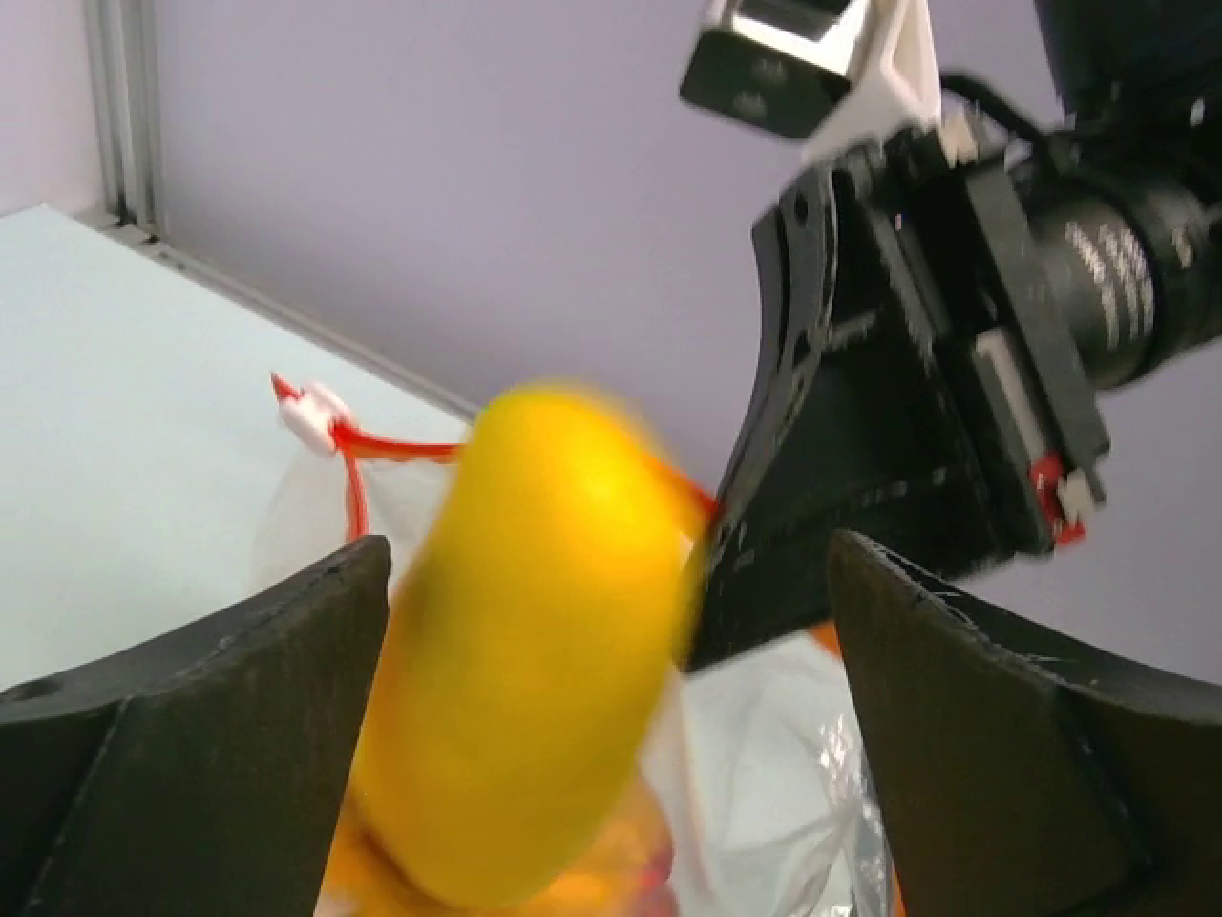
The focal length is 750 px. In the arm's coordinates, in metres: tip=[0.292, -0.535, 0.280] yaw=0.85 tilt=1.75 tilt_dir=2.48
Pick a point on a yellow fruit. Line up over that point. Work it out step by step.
Yellow fruit: at (526, 652)
Spot straight below the gripper: (607, 546)
Error right in the image ≈ -0.011 m
Error up in the image ≈ -0.016 m
Image right, in the arm's axes = (cos(yaw), sin(yaw)) = (cos(0.85), sin(0.85)) = (0.660, 0.751)
Image up, in the arm's axes = (-sin(yaw), cos(yaw)) = (-0.751, 0.660)
Move = error right * image right + error up * image up = -0.011 * (0.660, 0.751) + (-0.016) * (-0.751, 0.660) = (0.005, -0.019) m
Target = tip + move = (0.292, -0.535) + (0.005, -0.019) = (0.297, -0.554) m
Distance to move = sqrt(0.005^2 + (-0.019)^2) = 0.01965 m
Lined up before the move (within 0.02 m)? 0.01965 < 0.02, so yes
